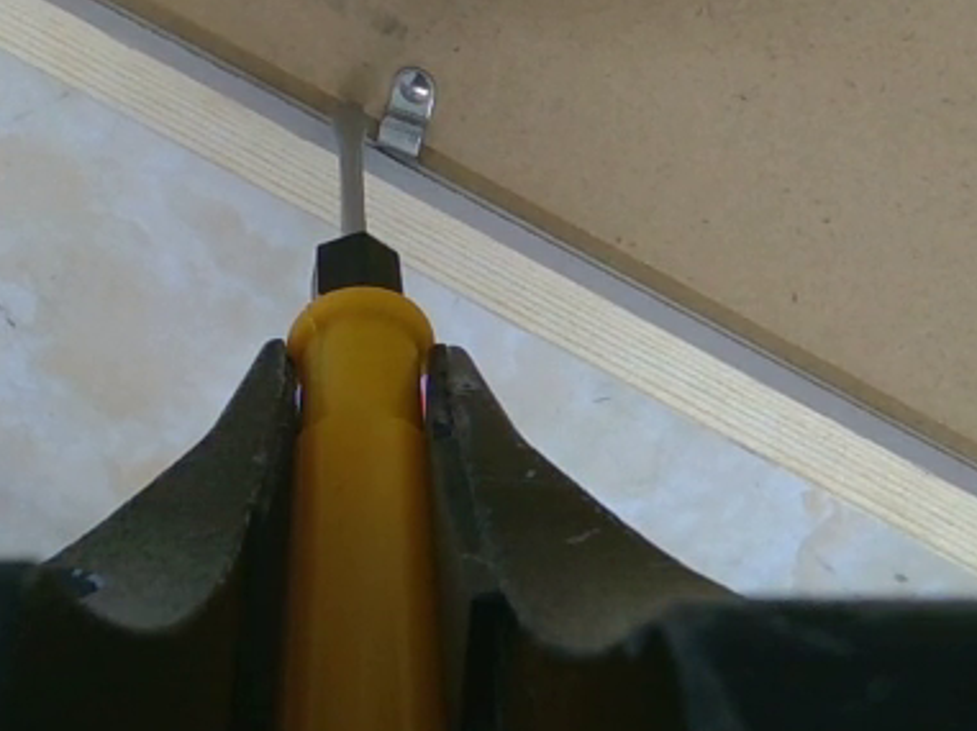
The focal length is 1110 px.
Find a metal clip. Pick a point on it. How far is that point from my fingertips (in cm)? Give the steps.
Where the fingertips would meet: pixel (372, 375), depth ≈ 14.9 cm
Metal clip: pixel (411, 103), depth ≈ 19.9 cm
Ahead = object depth - fingertip depth = 19.9 - 14.9 = 5.0 cm
Right of the fingertips ≈ 0.7 cm
Down from the fingertips ≈ -4.2 cm
Straight-line distance = √(ahead² + right² + down²) = √(5.0² + 0.7² + (-4.2)²) = 6.6 cm
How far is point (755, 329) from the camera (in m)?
0.200
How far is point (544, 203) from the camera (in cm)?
20.2
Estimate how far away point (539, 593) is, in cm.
7.2
